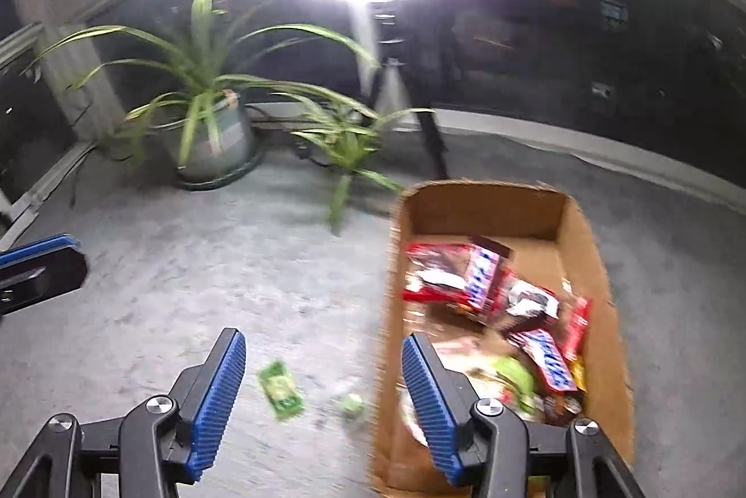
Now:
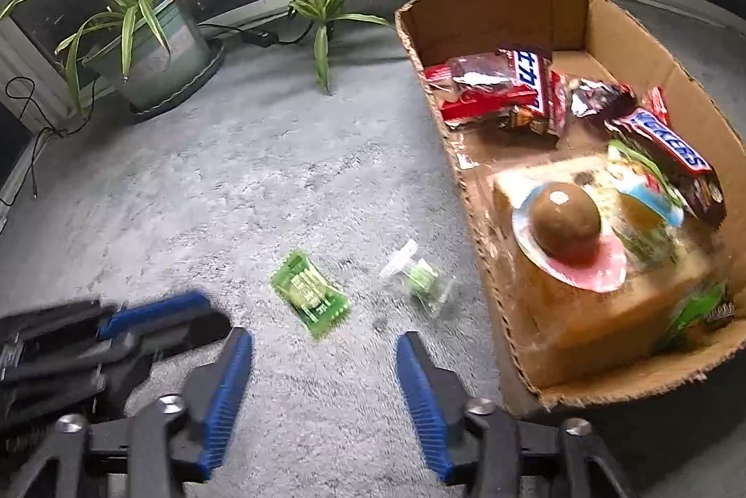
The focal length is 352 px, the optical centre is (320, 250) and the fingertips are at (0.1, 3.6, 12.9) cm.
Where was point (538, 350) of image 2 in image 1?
[404, 467]
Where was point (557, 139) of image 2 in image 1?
[485, 328]
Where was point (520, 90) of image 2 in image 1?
[462, 295]
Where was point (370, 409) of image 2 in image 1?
[299, 471]
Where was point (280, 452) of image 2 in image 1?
[237, 482]
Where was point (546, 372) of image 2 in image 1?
[409, 481]
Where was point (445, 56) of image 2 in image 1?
[434, 230]
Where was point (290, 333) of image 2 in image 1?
[262, 412]
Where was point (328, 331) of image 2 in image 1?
[286, 418]
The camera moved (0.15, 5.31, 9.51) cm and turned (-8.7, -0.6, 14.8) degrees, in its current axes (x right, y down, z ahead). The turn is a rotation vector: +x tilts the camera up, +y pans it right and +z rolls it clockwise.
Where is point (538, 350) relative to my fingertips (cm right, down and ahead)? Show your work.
Same point in image 1: (404, 467)
Lens distortion: significant, but it mostly cancels in the depth
Corrected for the turn = (404, 467) rotated by (8.7, 0.6, -14.8) degrees = (444, 374)
Parallax in x = 444 - 538 = -94 px
Pixels from centre = 444 - 320 = 124 px
Depth = (focal length * move right - pixels from centre * move ahead) / parallax = (352 * 0.15 - 124 * 9.51) / (-94) = (52.8 - 1179.24) / (-94) = -1126.44 / (-94) = 12.0 cm
Right of the camera ≈ 9.0 cm
Down from the camera ≈ 4.1 cm
Offset = (right, down, depth) - fingertips = (9.0, 4.1, 12.0) - (0.1, 3.6, 12.9) = (8.9, 0.5, -0.9) cm
Would the fingertips close on that exact spot? no
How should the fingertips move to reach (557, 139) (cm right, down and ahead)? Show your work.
Same point in image 1: (485, 328)
Lens distortion: too large to triangulate
Depth by eye ≈ 17.1 cm
Right of the camera ≈ 14.5 cm
Down from the camera ≈ -6.8 cm
Offset = (right, down, depth) - fingertips = (14.5, -6.8, 17.1) - (0.1, 3.6, 12.9) = (14.4, -10.4, 4.2) cm
Would the fingertips close on that exact spot? no
